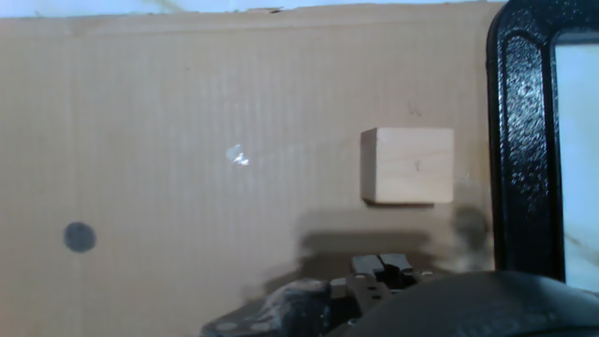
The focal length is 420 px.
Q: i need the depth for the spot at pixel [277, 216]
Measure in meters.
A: Roughly 0.314 m.
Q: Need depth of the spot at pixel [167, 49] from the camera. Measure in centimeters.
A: Its depth is about 30.9 cm.
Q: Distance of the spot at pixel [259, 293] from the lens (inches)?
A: Estimated at 12.3 in.
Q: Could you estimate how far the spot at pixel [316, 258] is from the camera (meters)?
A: Its depth is about 0.316 m.
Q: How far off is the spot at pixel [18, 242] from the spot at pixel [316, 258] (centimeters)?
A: 21.1 cm
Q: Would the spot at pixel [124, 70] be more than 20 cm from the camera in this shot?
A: yes
